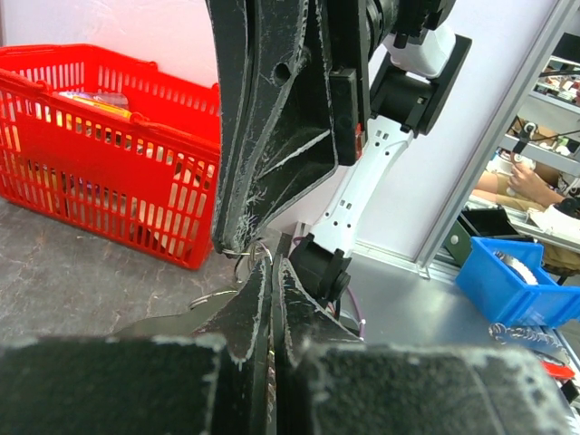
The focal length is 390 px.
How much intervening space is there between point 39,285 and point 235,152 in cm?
50.5

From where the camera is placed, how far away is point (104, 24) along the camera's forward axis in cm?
77.1

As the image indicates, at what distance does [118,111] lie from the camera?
0.608 metres

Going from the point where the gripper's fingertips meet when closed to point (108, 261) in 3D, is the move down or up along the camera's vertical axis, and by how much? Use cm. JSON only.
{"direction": "down", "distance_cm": 5.2}

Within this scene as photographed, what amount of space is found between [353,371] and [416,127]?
514 millimetres

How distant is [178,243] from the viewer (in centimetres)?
62.5

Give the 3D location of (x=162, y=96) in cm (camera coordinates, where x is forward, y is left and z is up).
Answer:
(80.7, 26.6, 25.2)

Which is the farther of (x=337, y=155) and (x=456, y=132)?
(x=456, y=132)

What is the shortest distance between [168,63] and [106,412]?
0.862 metres

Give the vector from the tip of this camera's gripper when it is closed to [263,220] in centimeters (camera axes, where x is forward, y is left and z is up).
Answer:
(3.8, 0.7, 1.7)

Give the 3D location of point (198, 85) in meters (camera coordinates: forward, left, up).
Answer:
(0.787, 0.187, 0.268)

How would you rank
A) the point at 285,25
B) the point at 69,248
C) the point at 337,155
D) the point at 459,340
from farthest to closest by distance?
1. the point at 459,340
2. the point at 69,248
3. the point at 337,155
4. the point at 285,25

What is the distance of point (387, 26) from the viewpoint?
9.65 inches

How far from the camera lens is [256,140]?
16.8 centimetres

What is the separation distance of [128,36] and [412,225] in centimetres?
71.5

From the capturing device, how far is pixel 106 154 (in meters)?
0.560

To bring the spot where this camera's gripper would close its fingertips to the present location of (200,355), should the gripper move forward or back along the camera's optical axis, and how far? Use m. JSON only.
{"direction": "back", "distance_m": 0.116}

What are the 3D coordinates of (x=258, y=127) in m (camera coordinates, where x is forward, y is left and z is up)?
(0.168, 0.014, 0.039)

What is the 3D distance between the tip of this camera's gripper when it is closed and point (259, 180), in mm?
46

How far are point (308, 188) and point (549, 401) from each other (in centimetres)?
17.8

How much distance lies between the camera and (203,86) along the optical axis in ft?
2.586

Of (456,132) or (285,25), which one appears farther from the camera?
(456,132)

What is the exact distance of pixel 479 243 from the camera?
81.2cm

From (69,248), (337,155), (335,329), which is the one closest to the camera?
(335,329)

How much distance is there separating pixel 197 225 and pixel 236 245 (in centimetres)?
45.8

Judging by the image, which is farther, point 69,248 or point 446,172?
point 446,172

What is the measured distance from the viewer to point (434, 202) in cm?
84.2
